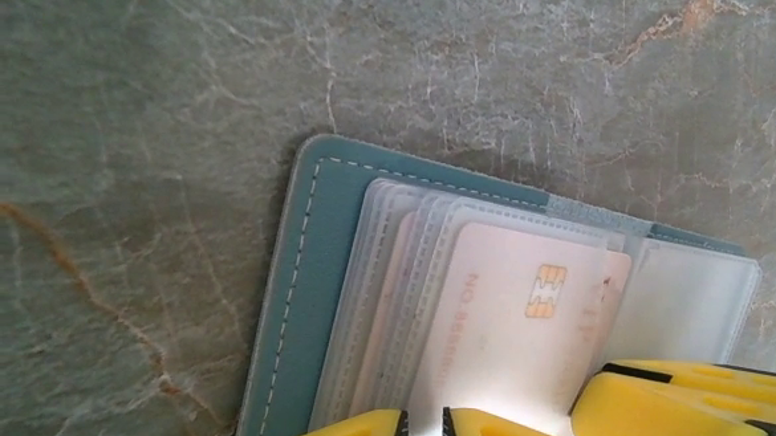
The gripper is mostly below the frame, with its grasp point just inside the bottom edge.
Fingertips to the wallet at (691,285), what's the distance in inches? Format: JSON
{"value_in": 3.6}
